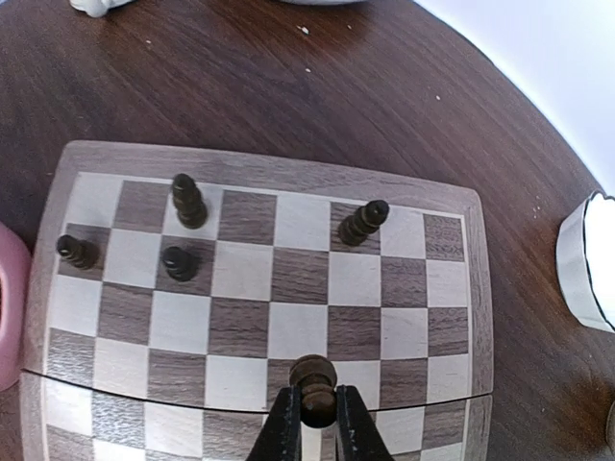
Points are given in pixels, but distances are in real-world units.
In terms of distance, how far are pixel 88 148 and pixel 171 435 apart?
172mm

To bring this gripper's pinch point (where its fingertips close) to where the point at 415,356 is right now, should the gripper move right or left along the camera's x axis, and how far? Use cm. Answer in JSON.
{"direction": "right", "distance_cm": 5.7}

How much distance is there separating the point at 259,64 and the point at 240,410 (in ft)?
0.802

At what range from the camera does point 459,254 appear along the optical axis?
19.7cm

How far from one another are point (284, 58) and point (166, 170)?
0.146m

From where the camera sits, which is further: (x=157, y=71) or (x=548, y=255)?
(x=548, y=255)

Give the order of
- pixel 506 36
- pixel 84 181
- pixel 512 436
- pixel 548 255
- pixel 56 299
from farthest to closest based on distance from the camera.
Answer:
pixel 506 36 > pixel 548 255 > pixel 512 436 > pixel 84 181 > pixel 56 299

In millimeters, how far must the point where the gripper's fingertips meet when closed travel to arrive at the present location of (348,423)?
24

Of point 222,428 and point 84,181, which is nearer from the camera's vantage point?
point 222,428

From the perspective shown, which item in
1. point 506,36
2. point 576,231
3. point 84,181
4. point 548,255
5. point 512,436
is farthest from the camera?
point 506,36

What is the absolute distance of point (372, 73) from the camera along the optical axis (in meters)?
0.263

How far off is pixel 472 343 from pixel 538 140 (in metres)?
0.258

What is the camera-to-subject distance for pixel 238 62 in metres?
0.237

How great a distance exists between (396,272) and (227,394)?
0.375 feet

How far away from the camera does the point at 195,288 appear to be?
0.518 ft

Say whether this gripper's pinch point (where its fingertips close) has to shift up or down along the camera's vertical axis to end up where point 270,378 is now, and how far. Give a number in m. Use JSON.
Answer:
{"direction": "down", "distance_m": 0.021}

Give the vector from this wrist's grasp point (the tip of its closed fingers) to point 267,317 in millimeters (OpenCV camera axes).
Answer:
(-24, -9, 69)

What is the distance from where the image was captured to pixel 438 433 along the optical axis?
15.8cm

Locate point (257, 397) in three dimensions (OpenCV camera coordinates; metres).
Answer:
(-0.027, 0.085, 0.147)

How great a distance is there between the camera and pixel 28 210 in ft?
0.550

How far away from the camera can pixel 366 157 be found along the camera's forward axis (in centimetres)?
23.3

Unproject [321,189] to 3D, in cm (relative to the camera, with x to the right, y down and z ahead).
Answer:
(0.6, -2.3, 18.9)

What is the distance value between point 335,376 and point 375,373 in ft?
0.249

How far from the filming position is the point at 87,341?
0.136 metres

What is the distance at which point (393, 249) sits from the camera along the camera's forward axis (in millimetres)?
188

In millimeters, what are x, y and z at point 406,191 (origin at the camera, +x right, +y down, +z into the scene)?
(61, -24, 202)

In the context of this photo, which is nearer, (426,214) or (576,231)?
(426,214)
